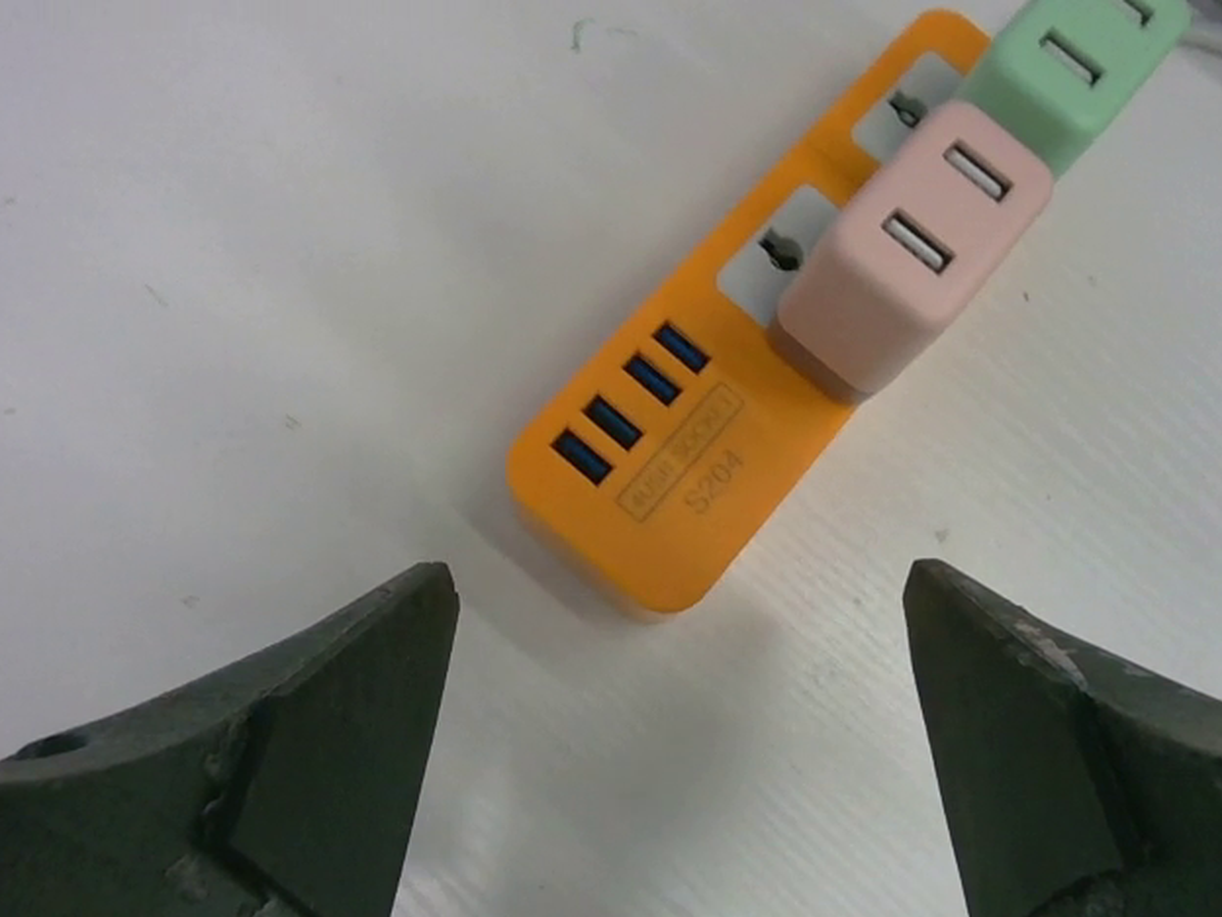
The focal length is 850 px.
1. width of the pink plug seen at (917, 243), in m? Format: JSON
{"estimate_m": 0.025}
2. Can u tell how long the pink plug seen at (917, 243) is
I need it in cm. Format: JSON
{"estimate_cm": 5.6}
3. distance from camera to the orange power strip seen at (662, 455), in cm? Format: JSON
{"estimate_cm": 16.9}
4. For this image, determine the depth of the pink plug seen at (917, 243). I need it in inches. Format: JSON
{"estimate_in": 5.4}
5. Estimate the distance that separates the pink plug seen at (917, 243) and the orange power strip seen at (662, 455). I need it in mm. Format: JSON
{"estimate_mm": 63}
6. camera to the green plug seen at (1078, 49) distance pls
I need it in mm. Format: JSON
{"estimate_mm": 149}
